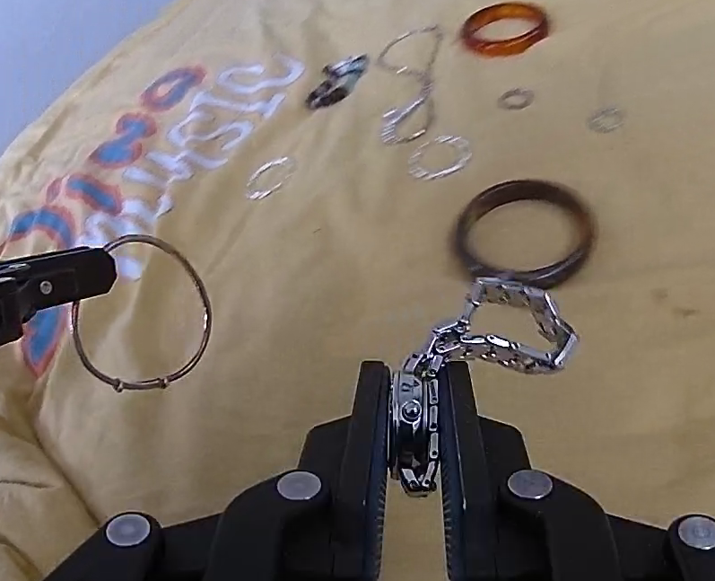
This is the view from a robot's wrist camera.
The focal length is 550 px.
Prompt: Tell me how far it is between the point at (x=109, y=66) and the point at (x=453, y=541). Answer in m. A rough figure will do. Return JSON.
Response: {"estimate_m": 0.93}

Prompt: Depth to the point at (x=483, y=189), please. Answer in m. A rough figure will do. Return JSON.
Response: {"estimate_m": 0.31}

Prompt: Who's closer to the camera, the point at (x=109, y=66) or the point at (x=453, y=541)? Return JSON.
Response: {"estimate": "point at (x=453, y=541)"}

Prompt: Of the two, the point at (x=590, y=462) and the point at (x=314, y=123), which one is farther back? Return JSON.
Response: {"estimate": "point at (x=314, y=123)"}

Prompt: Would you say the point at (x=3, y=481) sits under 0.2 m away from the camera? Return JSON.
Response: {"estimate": false}

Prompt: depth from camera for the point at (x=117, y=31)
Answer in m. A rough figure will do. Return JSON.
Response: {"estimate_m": 1.58}

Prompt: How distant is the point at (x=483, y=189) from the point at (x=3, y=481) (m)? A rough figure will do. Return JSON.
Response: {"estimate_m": 0.34}

